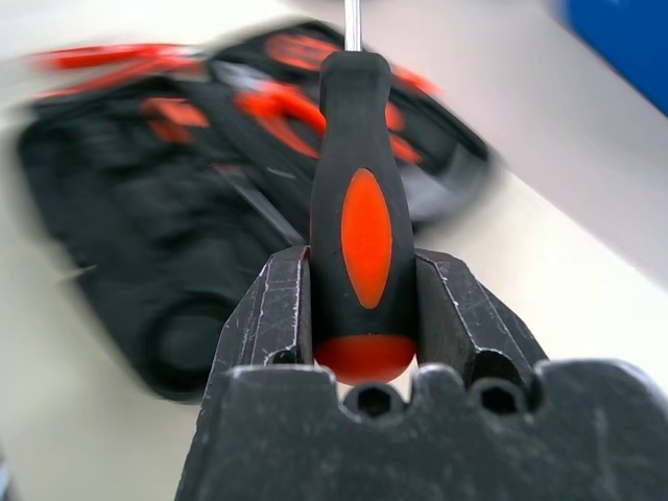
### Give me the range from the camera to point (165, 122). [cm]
30.9 centimeters.

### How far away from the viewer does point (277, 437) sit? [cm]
4.2 centimeters.

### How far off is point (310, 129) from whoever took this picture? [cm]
32.0 centimeters.

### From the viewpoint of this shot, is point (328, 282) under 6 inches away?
Yes.

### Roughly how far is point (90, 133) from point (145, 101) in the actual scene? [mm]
48 millimeters.

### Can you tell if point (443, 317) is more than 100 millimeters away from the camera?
No.

